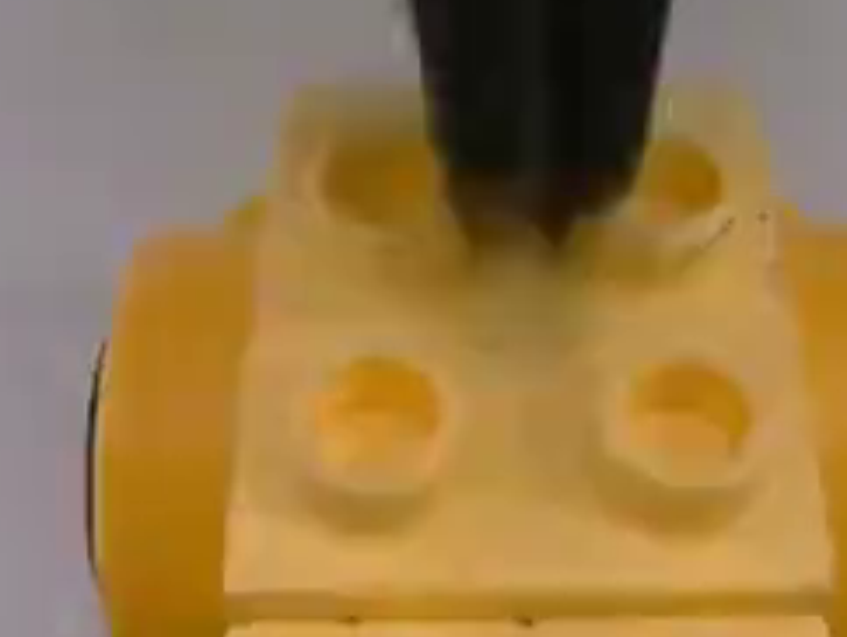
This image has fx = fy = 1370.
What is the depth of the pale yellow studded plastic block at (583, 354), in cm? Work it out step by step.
Physical size: about 3.0 cm
Endpoints: (247, 359), (800, 352)
Size in pixels = sqrt((800 - 247)^2 + (359 - 352)^2) = 553 px
Depth = focal length * physical size / size in pixels = 1370 * 3.0 / 553 = 7.4 cm
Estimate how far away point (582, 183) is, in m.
0.070
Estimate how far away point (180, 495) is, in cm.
7.7
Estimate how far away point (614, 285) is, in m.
0.076
